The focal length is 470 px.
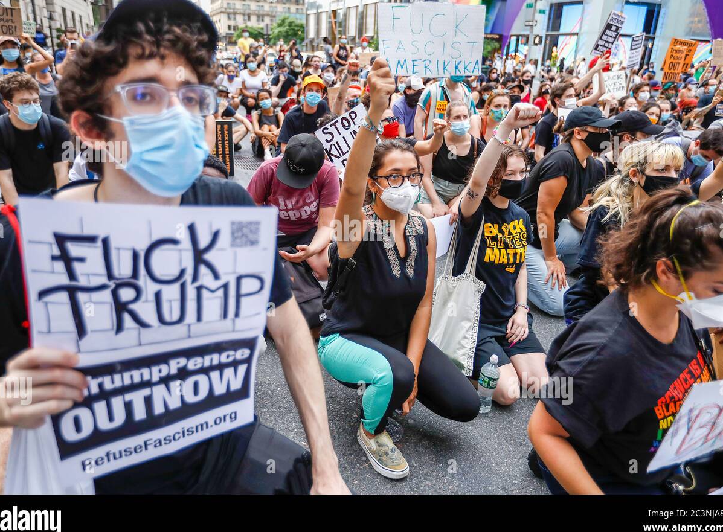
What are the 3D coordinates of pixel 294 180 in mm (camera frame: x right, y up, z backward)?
(-524, 672, -3684)

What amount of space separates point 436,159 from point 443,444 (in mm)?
3390

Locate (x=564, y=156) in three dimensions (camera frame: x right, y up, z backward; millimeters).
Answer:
(1768, 953, -4089)

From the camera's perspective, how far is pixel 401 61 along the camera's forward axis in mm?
4155

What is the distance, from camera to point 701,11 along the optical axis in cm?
2456

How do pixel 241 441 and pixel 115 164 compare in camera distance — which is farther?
pixel 241 441

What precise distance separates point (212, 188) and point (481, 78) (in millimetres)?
15602

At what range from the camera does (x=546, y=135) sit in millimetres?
6739

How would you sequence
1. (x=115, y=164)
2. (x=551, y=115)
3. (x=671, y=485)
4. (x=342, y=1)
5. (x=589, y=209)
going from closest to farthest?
1. (x=115, y=164)
2. (x=671, y=485)
3. (x=589, y=209)
4. (x=551, y=115)
5. (x=342, y=1)

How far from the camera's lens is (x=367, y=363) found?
2.54 meters

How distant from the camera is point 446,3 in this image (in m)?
4.05

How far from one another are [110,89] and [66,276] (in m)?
0.50

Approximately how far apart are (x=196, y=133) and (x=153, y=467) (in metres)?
0.87

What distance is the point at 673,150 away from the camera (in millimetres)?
3338

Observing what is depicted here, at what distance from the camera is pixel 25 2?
1000 inches

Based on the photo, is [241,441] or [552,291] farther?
[552,291]

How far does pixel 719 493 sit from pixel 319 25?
81.4 m

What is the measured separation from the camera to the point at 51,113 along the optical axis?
6.96 m

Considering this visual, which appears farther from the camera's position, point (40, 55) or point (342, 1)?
point (342, 1)

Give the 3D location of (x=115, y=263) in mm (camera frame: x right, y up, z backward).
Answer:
(-532, 5, -1022)

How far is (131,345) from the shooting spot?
1086 millimetres

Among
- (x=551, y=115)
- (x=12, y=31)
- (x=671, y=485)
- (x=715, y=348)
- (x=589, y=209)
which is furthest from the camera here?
(x=12, y=31)
